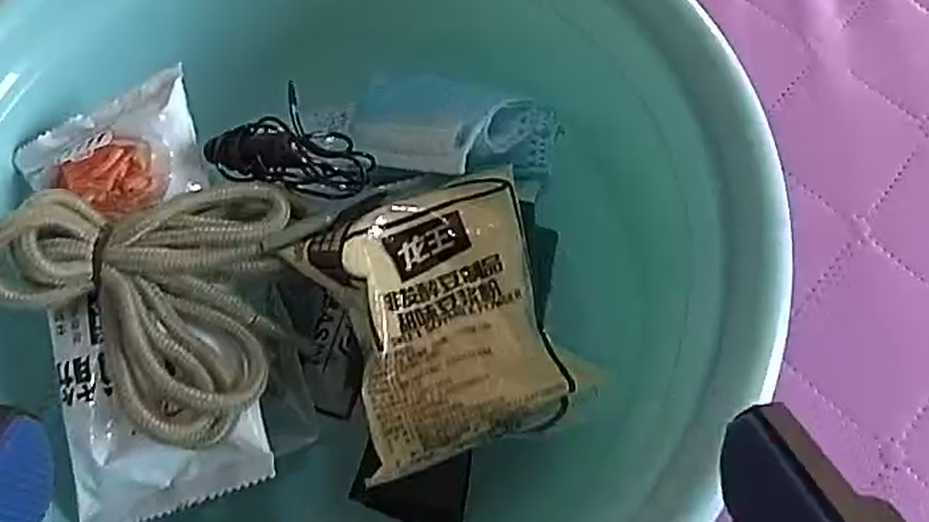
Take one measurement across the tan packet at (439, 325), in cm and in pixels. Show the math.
Real size ≈ 7.4 cm
Opposite edges: (398, 196), (478, 444)
Size in pixels = √((478 - 398)² + (444 - 196)²) = 261 px
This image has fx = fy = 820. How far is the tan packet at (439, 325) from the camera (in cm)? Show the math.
Depth = focal length × real size / size in pixels = 820 × 7.4 / 261 = 23.2 cm
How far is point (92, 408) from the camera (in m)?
0.222
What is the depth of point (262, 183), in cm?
23.6
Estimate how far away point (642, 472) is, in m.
0.171
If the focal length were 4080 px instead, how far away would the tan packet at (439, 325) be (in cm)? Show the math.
Depth = focal length × real size / size in pixels = 4080 × 7.4 / 261 = 115.7 cm
